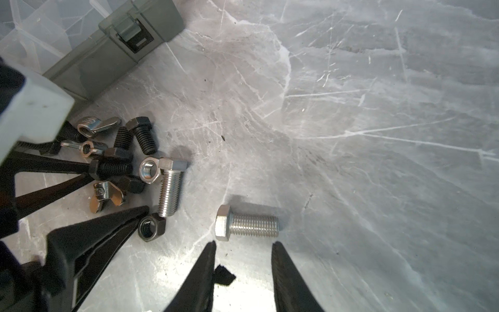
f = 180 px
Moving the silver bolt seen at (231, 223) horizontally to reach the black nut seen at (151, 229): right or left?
left
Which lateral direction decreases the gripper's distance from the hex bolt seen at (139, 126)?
left
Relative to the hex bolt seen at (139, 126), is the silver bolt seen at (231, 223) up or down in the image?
down
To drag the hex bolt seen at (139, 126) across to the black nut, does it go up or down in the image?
down
